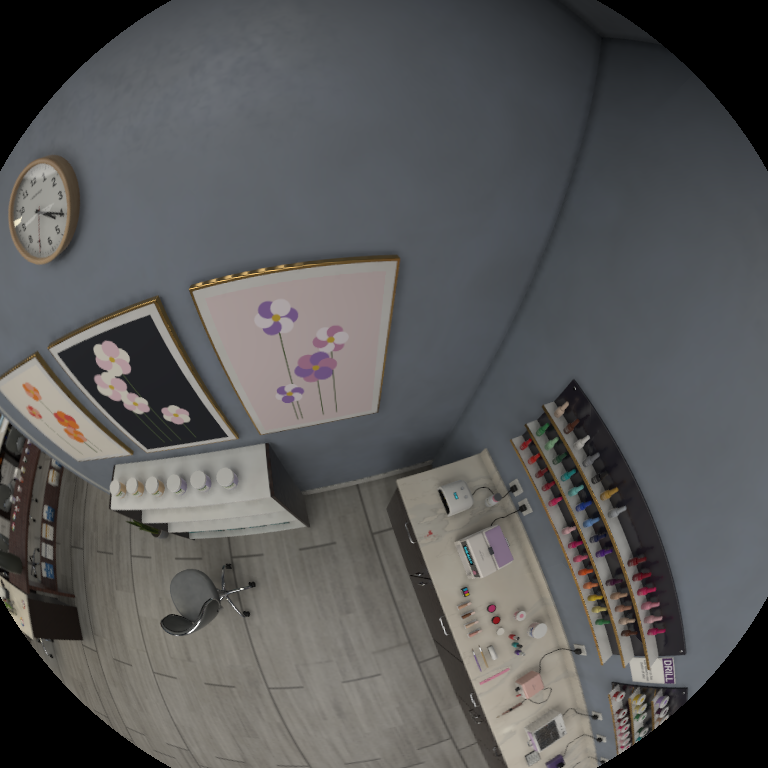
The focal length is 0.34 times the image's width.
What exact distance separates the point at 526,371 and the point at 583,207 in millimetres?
732

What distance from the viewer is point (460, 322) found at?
39.35 inches

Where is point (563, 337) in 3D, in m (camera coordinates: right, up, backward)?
(0.676, 0.175, -0.828)

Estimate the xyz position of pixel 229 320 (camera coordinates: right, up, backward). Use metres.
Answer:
(-0.442, 0.182, -0.653)

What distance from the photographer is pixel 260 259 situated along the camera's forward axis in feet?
1.902

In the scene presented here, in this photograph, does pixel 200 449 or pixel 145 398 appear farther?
pixel 200 449

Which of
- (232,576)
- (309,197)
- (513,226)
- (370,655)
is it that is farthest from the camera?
(232,576)

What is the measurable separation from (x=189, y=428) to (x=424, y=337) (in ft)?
3.565

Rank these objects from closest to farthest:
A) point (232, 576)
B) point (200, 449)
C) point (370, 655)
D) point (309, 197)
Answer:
point (309, 197)
point (200, 449)
point (370, 655)
point (232, 576)

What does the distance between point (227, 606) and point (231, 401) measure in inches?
73.42

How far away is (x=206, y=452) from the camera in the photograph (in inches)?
45.88

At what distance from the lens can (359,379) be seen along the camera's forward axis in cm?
104.5

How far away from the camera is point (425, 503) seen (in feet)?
4.277

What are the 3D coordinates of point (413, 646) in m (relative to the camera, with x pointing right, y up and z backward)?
(0.226, -2.014, -1.306)

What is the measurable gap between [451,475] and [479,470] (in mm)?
184

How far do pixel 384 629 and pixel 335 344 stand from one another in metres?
2.075

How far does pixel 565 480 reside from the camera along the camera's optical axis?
0.826 m

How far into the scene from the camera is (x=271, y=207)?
0.485 metres

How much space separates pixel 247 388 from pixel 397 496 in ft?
3.576

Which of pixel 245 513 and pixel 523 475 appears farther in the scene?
pixel 245 513

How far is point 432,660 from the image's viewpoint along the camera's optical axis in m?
1.218

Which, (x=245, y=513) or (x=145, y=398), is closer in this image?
(x=145, y=398)

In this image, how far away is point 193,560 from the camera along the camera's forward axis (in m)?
1.488
